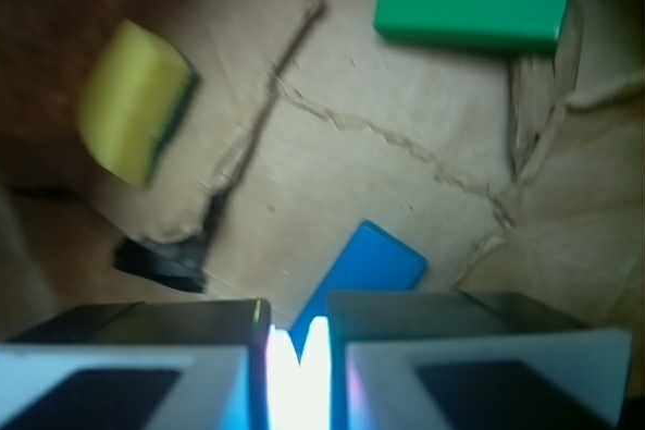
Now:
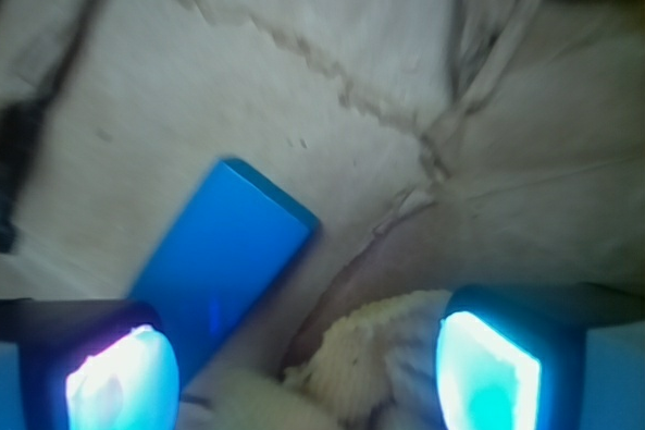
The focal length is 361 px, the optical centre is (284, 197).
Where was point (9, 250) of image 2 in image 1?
[201, 290]
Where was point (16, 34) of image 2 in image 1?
[203, 142]
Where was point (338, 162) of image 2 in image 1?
[436, 218]
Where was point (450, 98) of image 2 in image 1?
[511, 175]
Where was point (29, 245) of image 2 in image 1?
[214, 285]
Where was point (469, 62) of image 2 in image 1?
[522, 154]
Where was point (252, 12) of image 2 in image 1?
[370, 123]
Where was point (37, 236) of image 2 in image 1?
[220, 278]
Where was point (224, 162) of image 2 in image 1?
[364, 224]
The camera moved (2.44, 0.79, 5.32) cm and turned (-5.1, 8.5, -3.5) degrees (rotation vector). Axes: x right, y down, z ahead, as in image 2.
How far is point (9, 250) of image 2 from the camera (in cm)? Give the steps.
In image 1: (201, 290)
Lens distortion: too large to triangulate
Estimated depth ≈ 11.7 cm
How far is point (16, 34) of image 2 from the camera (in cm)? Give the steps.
In image 1: (203, 142)
Lens distortion: too large to triangulate
Estimated depth ≈ 10.6 cm
